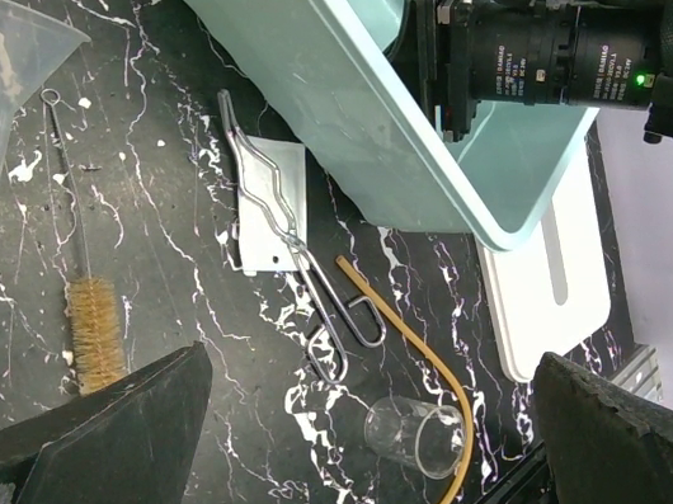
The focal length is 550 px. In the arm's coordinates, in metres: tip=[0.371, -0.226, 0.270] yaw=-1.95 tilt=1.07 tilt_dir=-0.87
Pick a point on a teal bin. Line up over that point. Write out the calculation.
Teal bin: pixel (305, 33)
Going straight down, the gripper lands at: (117, 324)
Error right in the picture ≈ 0.070 m
Error up in the picture ≈ 0.162 m
Picture right, in the arm's axes = (cos(yaw), sin(yaw)) = (cos(-1.95), sin(-1.95)) = (-0.370, -0.929)
Picture up, in the arm's axes = (-sin(yaw), cos(yaw)) = (0.929, -0.370)
Move = error right × picture right + error up × picture up = 0.070 × (-0.370, -0.929) + 0.162 × (0.929, -0.370) = (0.125, -0.125) m
Goal = tip + move = (0.371, -0.226) + (0.125, -0.125) = (0.496, -0.351) m
Length of the move = √(0.125² + (-0.125)²) = 0.177 m
Lined up before the move (within 0.02 m)? 0.177 ≥ 0.02, so no
